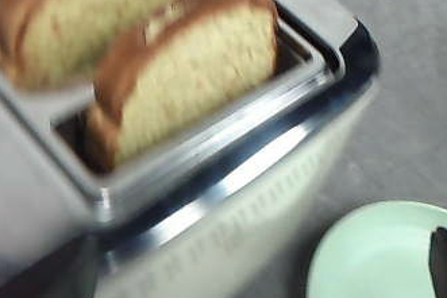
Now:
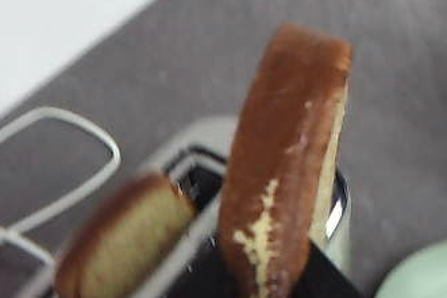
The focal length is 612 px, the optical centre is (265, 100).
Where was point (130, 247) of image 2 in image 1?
[109, 11]
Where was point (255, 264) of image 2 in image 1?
moved
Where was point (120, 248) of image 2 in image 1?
[98, 4]
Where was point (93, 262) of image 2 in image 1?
out of view
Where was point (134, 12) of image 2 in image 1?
out of view
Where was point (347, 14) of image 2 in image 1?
out of view
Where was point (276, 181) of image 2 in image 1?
moved
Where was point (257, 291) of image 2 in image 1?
moved
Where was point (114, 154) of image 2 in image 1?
out of view
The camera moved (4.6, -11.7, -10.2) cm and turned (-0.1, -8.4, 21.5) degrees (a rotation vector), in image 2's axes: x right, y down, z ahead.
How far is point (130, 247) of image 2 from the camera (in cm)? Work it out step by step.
Same point in image 1: (109, 11)
Lens distortion: small
With the camera's turn undone = (109, 11) rotated by (0.1, 8.4, -21.5) degrees = (179, 58)
Disparity in y = 58 - 247 = -189 px
Pixels from centre = 58 - 100 = -42 px
Depth = (focal length * move down - pixels from centre * move ahead) / disparity = (612 * (-11.7) - (-42) * (-10.2)) / (-189) = (-7160.4 - 428.4) / (-189) = -7588.8 / (-189) = 40.2 cm
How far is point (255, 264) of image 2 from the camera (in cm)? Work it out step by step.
Same point in image 1: it moved, so can't triangulate
Depth ≈ 9.2 cm
